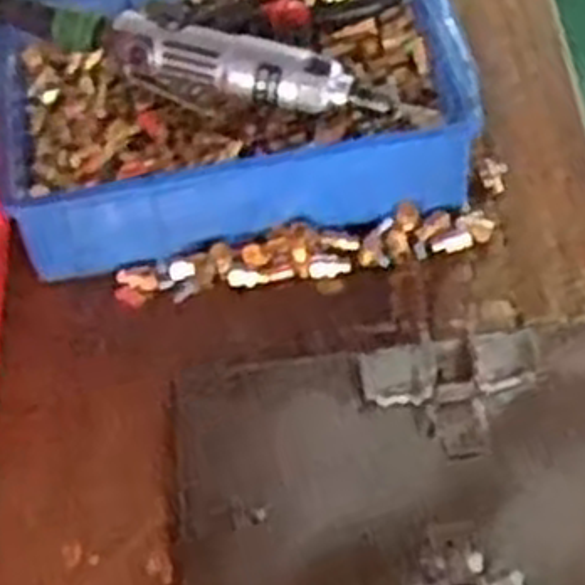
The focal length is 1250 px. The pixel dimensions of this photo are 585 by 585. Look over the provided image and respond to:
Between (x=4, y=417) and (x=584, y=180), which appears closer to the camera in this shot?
(x=4, y=417)

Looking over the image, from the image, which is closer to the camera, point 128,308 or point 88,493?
point 88,493

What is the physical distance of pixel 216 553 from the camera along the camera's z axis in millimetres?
646

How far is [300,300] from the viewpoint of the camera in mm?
759

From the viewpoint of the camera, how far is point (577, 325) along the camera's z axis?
28.93 inches

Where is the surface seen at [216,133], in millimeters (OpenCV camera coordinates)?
(-49, -101, 787)

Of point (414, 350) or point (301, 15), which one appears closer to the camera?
point (414, 350)

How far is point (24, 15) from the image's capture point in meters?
0.789

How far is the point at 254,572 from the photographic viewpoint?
0.642m

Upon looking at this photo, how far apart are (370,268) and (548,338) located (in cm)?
11.6

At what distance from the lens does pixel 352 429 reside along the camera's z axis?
685 millimetres

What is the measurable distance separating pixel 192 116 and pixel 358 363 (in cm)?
20.1

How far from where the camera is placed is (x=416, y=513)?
656 mm

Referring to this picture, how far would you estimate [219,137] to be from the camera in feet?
2.586

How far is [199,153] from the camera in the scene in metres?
0.786

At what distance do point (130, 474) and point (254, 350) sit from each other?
0.340 ft

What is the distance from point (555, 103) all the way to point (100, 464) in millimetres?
395

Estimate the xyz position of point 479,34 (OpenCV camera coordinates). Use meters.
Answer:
(0.133, -0.183, 0.871)

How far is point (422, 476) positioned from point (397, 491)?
16 millimetres

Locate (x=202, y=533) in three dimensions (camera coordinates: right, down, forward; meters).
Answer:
(-0.046, 0.123, 0.653)

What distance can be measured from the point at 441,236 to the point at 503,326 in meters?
0.069
